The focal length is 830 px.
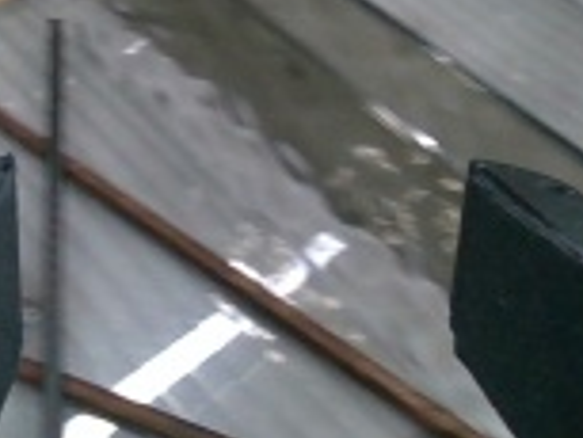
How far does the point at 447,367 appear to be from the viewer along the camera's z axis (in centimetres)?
24.2

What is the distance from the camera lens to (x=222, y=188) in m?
0.264

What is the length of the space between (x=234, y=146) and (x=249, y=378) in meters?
0.069

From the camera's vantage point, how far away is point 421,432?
231 millimetres

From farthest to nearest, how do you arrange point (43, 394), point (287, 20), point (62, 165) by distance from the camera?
point (62, 165)
point (287, 20)
point (43, 394)

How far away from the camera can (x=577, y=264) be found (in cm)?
8.2

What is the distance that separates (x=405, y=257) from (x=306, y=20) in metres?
0.071

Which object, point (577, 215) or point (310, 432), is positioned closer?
point (577, 215)

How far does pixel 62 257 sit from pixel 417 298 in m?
0.102

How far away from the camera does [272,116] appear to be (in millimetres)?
227

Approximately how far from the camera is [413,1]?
1.101ft

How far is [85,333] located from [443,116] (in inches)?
4.45

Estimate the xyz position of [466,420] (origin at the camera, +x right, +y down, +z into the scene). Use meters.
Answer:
(0.046, 0.054, 0.234)

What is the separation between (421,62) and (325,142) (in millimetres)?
31

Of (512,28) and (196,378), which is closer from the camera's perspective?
(196,378)

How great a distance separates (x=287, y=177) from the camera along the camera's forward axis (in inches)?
9.35

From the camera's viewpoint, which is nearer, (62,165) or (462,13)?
(62,165)

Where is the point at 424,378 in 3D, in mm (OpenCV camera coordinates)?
(36, 44, 239)

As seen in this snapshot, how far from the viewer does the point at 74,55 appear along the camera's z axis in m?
0.286

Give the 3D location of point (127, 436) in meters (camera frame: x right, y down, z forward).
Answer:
(-0.043, 0.057, 0.216)

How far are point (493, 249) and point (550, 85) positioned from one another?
0.787ft

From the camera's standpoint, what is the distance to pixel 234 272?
243mm

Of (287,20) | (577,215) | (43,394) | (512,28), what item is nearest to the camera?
(577,215)
